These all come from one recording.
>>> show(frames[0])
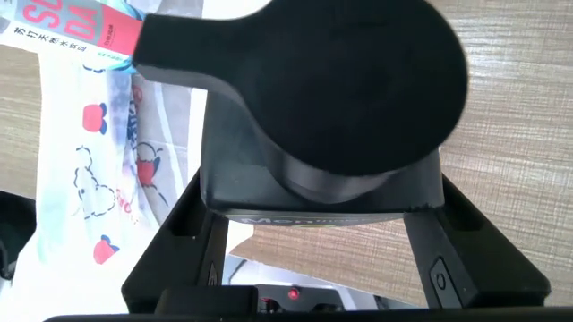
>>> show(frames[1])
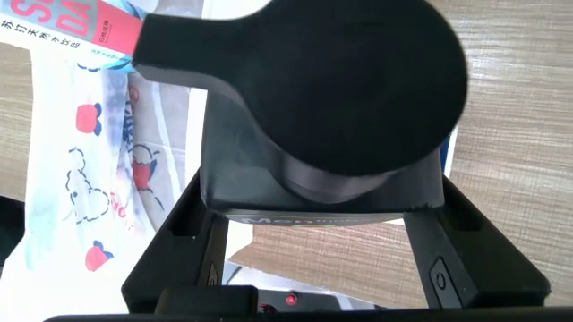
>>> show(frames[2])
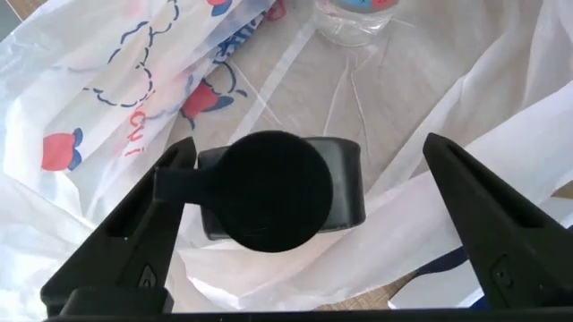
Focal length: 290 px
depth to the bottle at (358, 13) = 0.189 metres.
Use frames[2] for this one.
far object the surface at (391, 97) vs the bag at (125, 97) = The surface at (391, 97).
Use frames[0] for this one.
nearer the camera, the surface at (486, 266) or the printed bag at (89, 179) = The surface at (486, 266).
